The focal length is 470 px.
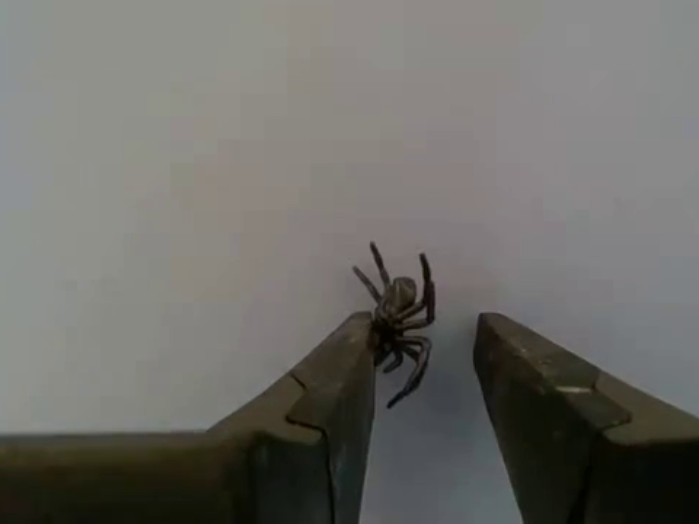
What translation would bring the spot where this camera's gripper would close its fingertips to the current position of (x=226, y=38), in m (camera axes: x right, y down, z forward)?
(-0.046, -0.070, 0.002)

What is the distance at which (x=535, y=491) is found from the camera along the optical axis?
0.075m

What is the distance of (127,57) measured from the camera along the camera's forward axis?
0.113 meters

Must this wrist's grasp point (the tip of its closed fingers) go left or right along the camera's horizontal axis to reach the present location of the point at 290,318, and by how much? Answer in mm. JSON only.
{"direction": "left", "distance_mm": 30}

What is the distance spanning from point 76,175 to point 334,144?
0.195 ft

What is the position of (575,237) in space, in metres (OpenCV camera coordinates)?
(0.048, -0.005, 0.098)

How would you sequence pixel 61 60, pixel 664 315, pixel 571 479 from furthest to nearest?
1. pixel 61 60
2. pixel 664 315
3. pixel 571 479

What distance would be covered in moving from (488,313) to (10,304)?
10.6 cm

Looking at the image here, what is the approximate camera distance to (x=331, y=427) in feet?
0.198

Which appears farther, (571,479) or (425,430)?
(425,430)

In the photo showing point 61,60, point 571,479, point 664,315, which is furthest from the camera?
point 61,60

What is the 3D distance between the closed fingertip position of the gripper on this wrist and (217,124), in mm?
68

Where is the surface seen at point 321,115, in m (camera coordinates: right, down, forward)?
(-0.006, -0.033, 0.106)

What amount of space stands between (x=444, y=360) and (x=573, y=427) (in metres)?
0.036

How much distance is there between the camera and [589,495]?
6.0 centimetres

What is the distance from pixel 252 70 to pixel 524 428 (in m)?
0.094

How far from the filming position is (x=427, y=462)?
0.316 feet

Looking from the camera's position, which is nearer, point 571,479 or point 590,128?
point 571,479

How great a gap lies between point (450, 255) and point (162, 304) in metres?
0.064

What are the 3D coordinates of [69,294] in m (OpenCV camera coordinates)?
(-0.062, 0.007, 0.108)

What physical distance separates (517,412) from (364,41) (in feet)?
0.279

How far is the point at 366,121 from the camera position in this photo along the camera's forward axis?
0.105 m

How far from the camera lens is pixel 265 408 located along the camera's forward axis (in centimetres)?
6.4

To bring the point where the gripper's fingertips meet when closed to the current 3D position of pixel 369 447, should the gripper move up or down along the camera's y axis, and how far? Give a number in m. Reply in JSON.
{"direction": "down", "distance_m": 0.020}

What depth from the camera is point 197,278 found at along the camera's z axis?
0.105 m

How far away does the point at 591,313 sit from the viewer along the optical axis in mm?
96

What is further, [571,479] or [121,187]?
[121,187]
